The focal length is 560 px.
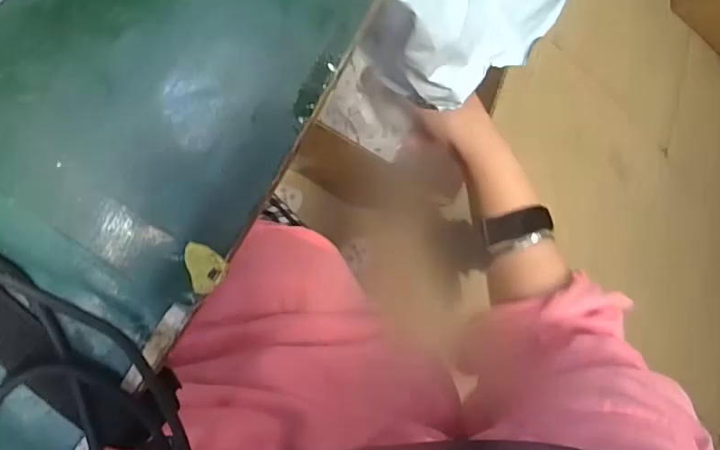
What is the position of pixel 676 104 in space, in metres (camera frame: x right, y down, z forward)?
(0.897, -0.264, 1.331)

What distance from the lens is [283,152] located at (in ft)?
0.695

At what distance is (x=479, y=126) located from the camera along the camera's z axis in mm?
438

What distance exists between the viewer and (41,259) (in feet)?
0.594

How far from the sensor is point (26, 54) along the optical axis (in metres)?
0.175

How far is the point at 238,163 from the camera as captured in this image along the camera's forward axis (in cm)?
20.5

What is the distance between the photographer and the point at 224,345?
355 mm

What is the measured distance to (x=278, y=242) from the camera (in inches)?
15.70

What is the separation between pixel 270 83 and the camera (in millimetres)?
207

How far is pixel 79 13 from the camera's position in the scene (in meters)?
0.181

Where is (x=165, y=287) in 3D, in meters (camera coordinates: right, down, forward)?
(-0.071, 0.025, 0.199)

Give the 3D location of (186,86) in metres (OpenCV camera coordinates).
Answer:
(-0.064, -0.052, 0.196)
